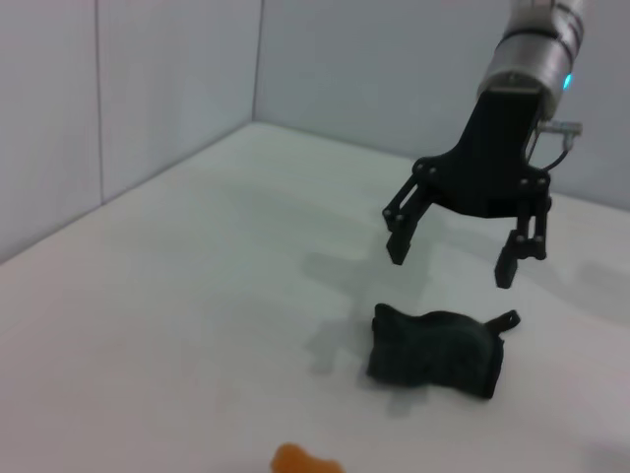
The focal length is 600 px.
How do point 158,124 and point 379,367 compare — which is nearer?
point 379,367

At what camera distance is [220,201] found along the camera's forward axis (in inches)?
27.82

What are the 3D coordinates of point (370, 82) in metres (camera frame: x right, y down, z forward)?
(0.091, -0.232, 0.888)

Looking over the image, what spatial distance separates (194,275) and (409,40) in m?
0.485

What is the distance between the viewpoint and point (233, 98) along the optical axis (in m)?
0.889

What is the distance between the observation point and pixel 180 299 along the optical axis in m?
0.530

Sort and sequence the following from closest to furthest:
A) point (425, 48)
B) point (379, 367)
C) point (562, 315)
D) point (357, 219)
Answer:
point (379, 367) < point (562, 315) < point (357, 219) < point (425, 48)

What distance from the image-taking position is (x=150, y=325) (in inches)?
19.40

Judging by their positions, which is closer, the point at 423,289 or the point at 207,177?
the point at 423,289

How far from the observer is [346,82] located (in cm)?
89.9

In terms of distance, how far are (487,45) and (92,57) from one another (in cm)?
51.2

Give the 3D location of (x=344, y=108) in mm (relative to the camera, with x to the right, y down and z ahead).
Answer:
(54, -200, 920)

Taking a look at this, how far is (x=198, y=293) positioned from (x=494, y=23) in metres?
0.544

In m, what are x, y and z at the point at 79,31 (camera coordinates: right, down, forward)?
(-0.208, -0.189, 0.550)

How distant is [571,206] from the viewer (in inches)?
33.37

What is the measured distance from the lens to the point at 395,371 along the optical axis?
46.6 centimetres

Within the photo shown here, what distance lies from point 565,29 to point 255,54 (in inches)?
22.10

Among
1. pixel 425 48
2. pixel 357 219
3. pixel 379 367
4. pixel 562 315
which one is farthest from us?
pixel 425 48

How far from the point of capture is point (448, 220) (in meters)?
0.751

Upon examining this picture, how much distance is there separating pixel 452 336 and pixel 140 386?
0.810 feet

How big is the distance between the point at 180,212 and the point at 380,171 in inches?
12.62

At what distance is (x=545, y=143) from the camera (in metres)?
0.851

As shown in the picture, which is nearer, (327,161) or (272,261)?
(272,261)
